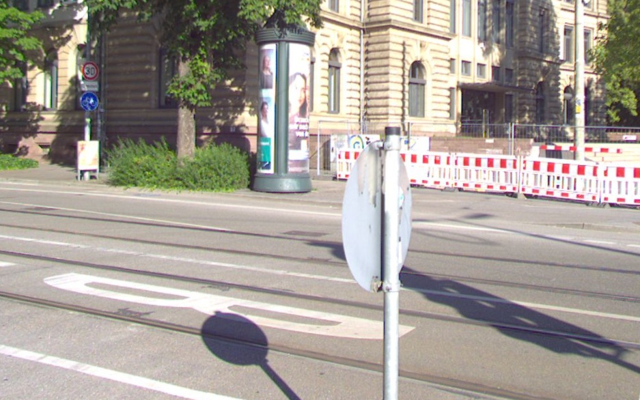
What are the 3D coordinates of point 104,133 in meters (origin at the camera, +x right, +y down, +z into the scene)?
(-9.12, -2.75, 28.86)

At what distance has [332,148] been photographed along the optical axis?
26.7 meters

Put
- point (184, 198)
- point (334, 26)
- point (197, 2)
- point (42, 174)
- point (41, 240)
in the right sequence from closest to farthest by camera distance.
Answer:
1. point (41, 240)
2. point (184, 198)
3. point (197, 2)
4. point (42, 174)
5. point (334, 26)

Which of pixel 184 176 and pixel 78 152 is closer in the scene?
pixel 184 176

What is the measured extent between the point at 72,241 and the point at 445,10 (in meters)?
29.7

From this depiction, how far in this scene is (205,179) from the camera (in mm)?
18808

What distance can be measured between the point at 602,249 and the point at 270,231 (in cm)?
494

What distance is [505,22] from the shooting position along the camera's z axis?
41.5 metres

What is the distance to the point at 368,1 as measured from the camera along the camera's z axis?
3287 cm

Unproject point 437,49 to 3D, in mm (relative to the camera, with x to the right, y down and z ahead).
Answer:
(6179, -7633, 34955)

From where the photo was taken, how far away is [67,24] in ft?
101

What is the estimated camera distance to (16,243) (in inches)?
371

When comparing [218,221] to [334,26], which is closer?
[218,221]

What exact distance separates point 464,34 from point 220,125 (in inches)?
735

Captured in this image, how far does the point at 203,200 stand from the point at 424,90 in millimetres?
19956

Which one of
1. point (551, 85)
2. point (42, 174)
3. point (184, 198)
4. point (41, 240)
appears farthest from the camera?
point (551, 85)

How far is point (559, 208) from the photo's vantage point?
1698 cm

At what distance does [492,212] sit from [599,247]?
516cm

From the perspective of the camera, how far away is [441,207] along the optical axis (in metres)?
16.1

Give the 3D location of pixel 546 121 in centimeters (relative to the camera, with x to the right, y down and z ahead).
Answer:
(1553, -520, 4606)

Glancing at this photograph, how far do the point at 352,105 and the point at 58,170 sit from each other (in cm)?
1353

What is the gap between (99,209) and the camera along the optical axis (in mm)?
14505

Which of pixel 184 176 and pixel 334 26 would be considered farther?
pixel 334 26
